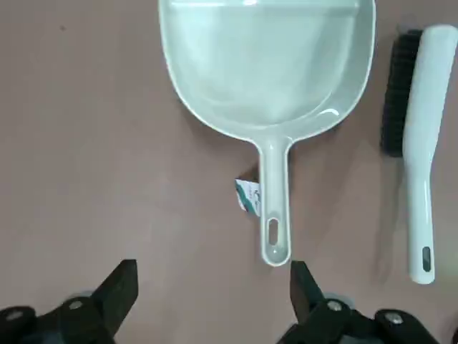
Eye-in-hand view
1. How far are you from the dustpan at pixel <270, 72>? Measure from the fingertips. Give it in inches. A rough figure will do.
10 in.
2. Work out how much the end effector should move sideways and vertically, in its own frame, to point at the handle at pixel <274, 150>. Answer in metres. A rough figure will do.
0.05 m right, 0.06 m up.
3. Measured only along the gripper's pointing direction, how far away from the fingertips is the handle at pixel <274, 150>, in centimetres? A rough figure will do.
15 cm.
